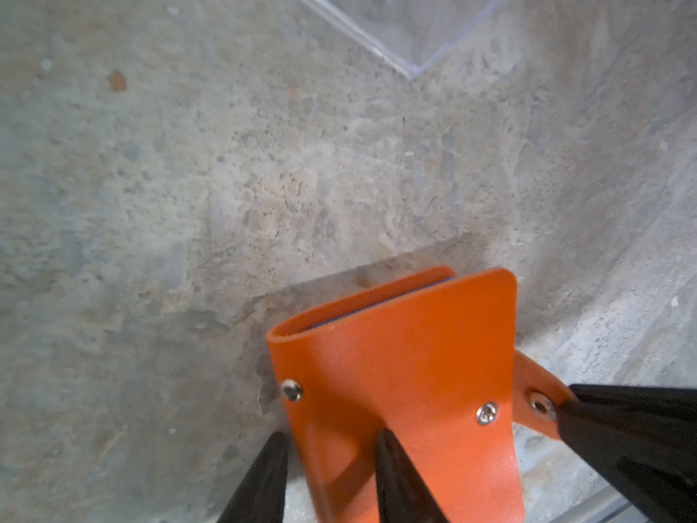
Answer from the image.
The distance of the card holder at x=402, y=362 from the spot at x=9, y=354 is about 3.9 in.
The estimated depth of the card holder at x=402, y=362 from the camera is 3.4 in.
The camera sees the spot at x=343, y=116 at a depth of 3.3 in.
